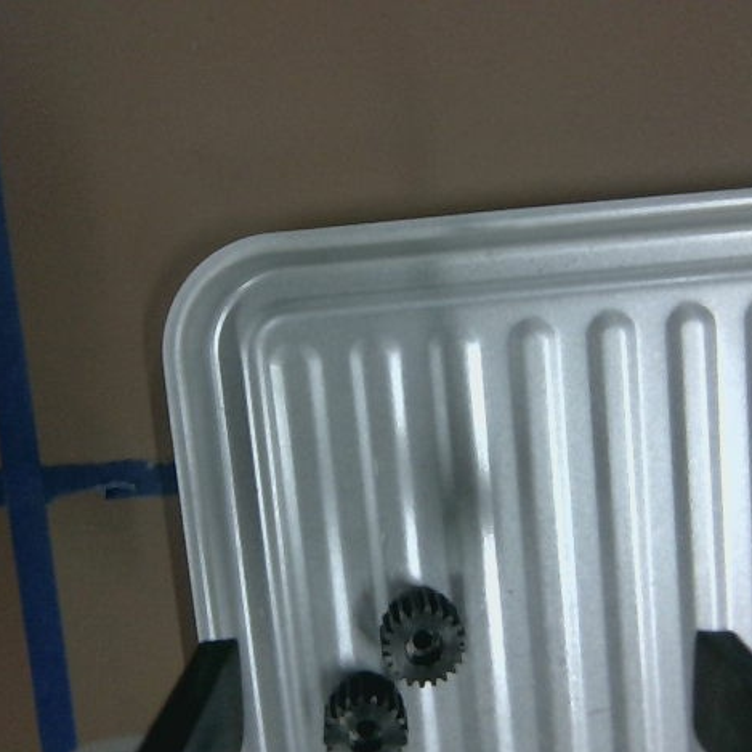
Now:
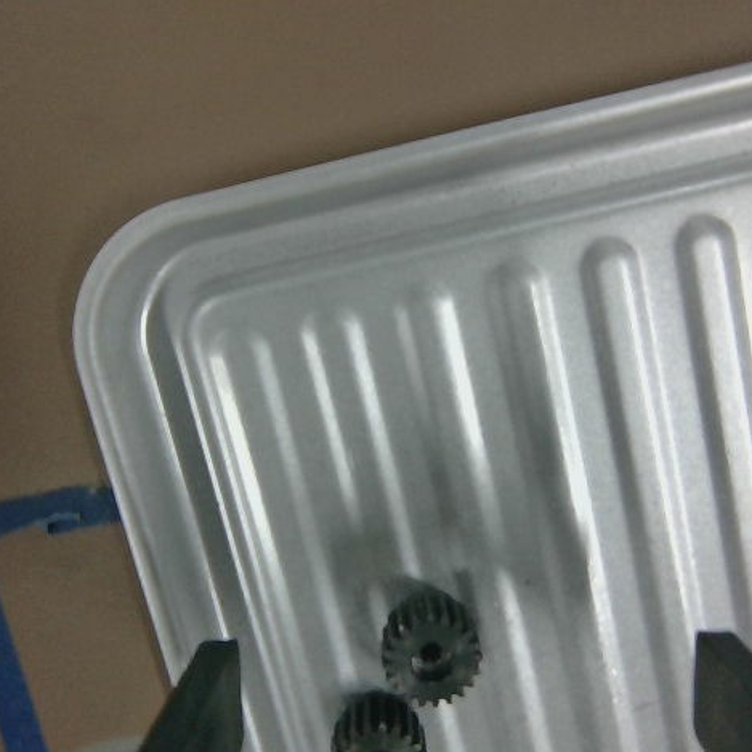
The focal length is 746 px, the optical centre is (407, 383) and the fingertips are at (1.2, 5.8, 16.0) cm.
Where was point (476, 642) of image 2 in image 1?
[462, 635]
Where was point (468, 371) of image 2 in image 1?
[484, 405]
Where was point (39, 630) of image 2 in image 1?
[82, 582]
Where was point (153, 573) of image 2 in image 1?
[195, 541]
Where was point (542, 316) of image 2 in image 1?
[551, 367]
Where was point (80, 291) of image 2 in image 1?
[176, 296]
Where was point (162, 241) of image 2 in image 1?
[249, 264]
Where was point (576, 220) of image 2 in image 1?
[589, 292]
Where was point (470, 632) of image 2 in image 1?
[459, 625]
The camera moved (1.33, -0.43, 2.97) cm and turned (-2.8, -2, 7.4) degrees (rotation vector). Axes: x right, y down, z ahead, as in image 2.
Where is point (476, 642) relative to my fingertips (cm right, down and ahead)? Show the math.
In image 1: (462, 635)
Lens distortion: small
With the camera's turn undone = (462, 635) rotated by (2.8, 2, -7.4) degrees = (517, 585)
Parallax in y = 585 - 642 = -57 px
Pixels from centre = 585 - 383 = 202 px
Depth = (focal length × move down - pixels from centre × move ahead) / parallax = (746 × (-0.43) - 202 × 2.97) / (-57) = (-320.78 - 599.94) / (-57) = -920.72 / (-57) = 16.2 cm
Right of the camera = (x - centre x) × depth / focal length = (476 - 407) × 16.2 / 746 = 1.5 cm
Down from the camera = (y - centre y) × depth / focal length = (642 - 383) × 16.2 / 746 = 5.6 cm
From the fingertips = (right, down, depth) - fingertips = (1.5, 5.6, 16.2) - (1.2, 5.8, 16.0) = (0.3, -0.2, 0.2) cm
If I closed now, would that point be between the fingertips? yes
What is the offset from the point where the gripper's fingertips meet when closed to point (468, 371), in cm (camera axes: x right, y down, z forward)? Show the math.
In image 1: (484, 405)
Lens distortion: small
With the camera's turn undone = (484, 405) rotated by (2.8, 2, -7.4) degrees = (510, 357)
Parallax in x = 510 - 468 = 42 px
Pixels from centre = 510 - 407 = 103 px
Depth = (focal length × move right - pixels from centre × move ahead) / parallax = (746 × 1.33 - 103 × 2.97) / 42 = (992.18 - 305.91) / 42 = 686.27 / 42 = 16.3 cm
Right of the camera = (x - centre x) × depth / focal length = (468 - 407) × 16.3 / 746 = 1.3 cm
Down from the camera = (y - centre y) × depth / focal length = (371 - 383) × 16.3 / 746 = -0.3 cm
From the fingertips = (right, down, depth) - fingertips = (1.3, -0.3, 16.3) - (1.2, 5.8, 16.0) = (0.1, -6.1, 0.3) cm
If I closed now, would that point be between the fingertips? no
